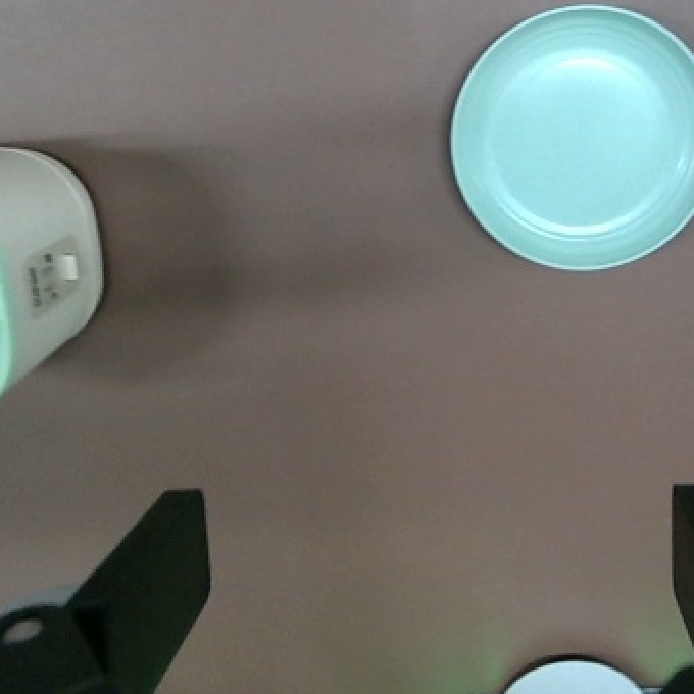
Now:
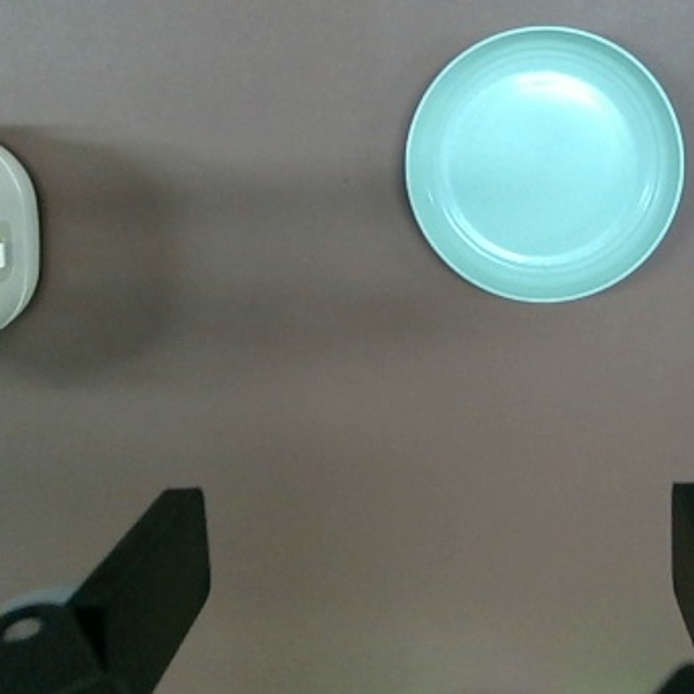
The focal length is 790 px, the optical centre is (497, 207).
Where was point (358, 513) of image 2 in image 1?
[425, 478]
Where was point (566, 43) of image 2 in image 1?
[599, 20]
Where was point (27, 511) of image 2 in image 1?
[110, 501]
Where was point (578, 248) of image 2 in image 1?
[621, 215]
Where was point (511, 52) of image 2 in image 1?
[546, 32]
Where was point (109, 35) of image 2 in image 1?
[148, 42]
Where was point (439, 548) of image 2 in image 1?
[504, 504]
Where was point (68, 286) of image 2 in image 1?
[130, 288]
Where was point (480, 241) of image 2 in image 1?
[527, 216]
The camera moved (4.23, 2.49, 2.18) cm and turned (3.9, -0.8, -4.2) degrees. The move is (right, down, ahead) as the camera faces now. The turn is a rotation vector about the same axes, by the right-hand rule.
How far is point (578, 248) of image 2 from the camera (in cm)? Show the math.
Match in image 1: (621, 215)
Lens distortion: small
With the camera's turn undone = (621, 215) rotated by (-3.9, 0.8, 4.2) degrees = (630, 278)
Shift in x = 630 - 578 = 52 px
Pixels from centre = 630 - 497 = 133 px
Depth = (focal length × move right - pixels from centre × move ahead) / shift = (790 × 4.23 - 133 × 2.18) / 52 = (3341.7 - 289.94) / 52 = 3051.76 / 52 = 58.7 cm
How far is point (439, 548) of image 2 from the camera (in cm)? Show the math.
Match in image 1: (504, 504)
Lens distortion: small
With the camera's turn undone = (504, 504) rotated by (-3.9, 0.8, 4.2) degrees = (491, 567)
Shift in x = 491 - 439 = 52 px
Pixels from centre = 491 - 497 = -6 px
Depth = (focal length × move right - pixels from centre × move ahead) / shift = (790 × 4.23 - (-6) × 2.18) / 52 = (3341.7 - (-13.08)) / 52 = 3354.78 / 52 = 64.5 cm
